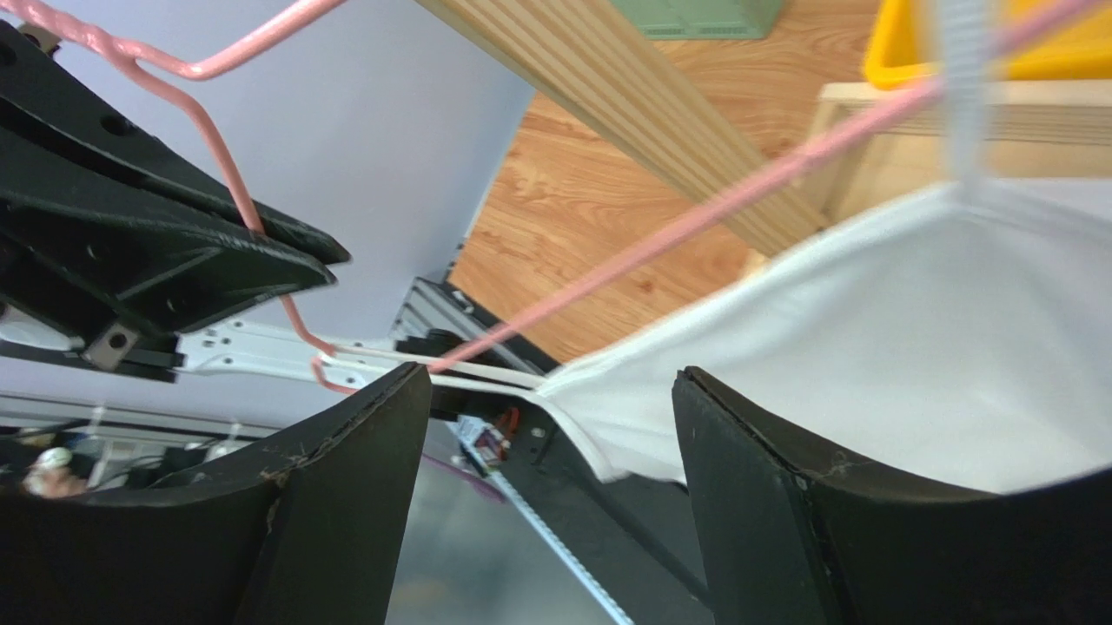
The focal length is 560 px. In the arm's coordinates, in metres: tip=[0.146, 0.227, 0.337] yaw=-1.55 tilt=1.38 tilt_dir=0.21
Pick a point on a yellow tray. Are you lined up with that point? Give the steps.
Yellow tray: at (1071, 57)
Going straight down, the gripper lands at: (900, 480)
Offset right in the picture ≈ 0.148 m
Offset up in the picture ≈ 0.209 m
Picture right, in the arm's axes = (cos(yaw), sin(yaw)) = (cos(-1.55), sin(-1.55)) = (0.021, -1.000)
Picture up, in the arm's axes = (-sin(yaw), cos(yaw)) = (1.000, 0.021)
Move = offset right × picture right + offset up × picture up = 0.148 × (0.021, -1.000) + 0.209 × (1.000, 0.021) = (0.212, -0.144) m
New position = tip + move = (0.146, 0.227) + (0.212, -0.144) = (0.358, 0.083) m
Length of the move = √(0.212² + (-0.144)²) = 0.256 m
Lined up (within 0.02 m)? 0.256 ≥ 0.02, so no
